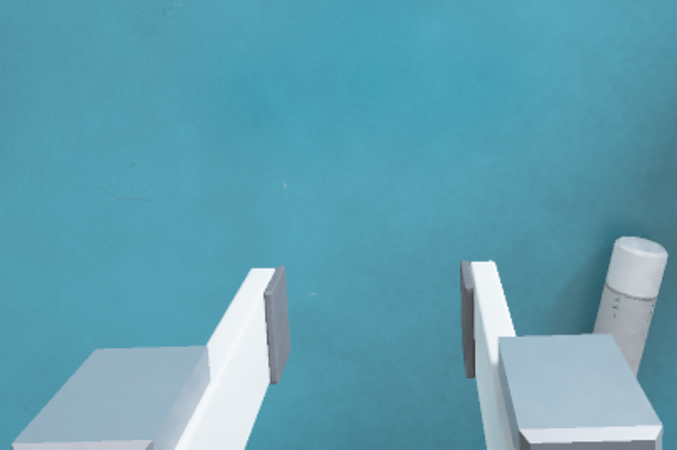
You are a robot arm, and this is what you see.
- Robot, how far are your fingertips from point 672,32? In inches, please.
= 4.4
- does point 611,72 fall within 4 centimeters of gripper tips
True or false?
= False
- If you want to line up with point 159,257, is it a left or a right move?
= left
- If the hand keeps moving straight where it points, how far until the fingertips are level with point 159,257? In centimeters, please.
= 6.5
